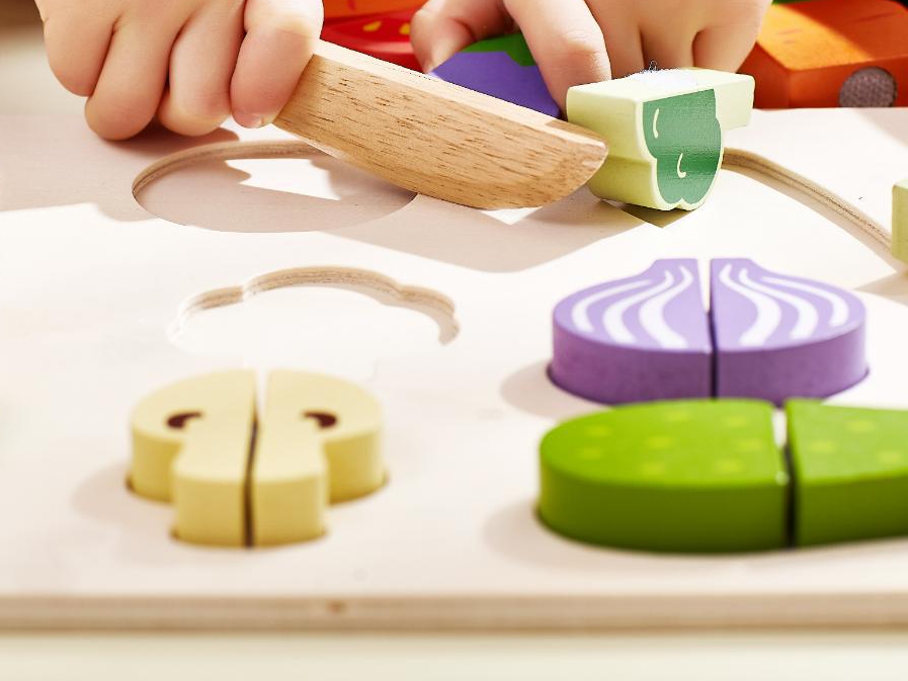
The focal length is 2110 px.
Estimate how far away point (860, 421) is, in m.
0.37
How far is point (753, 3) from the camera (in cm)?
52.6
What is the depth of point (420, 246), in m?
0.46
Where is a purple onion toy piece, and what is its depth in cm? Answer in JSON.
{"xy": [636, 338], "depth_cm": 39.5}
